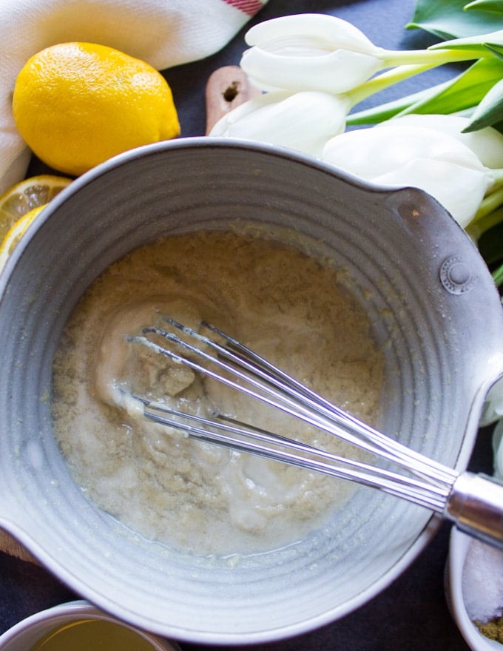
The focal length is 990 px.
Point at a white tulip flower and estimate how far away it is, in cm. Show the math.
Location: (415, 163)
Edge pixels: (332, 138), (489, 186)
Size in the image = √((489 - 332)² + (186 - 138)²) = 164 px
Physical size ≈ 7.5 cm
Depth = focal length · physical size / size in the image = 990 · 7.5 / 164 = 45.3 cm
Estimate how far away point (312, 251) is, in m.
0.487
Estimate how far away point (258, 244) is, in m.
0.493
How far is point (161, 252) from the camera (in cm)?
48.9
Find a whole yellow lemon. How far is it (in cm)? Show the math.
Location: (89, 105)
Edge pixels: (12, 103), (175, 108)
Size in the image = √((175 - 12)² + (108 - 103)²) = 163 px
Physical size ≈ 7.9 cm
Depth = focal length · physical size / size in the image = 990 · 7.9 / 163 = 48.0 cm
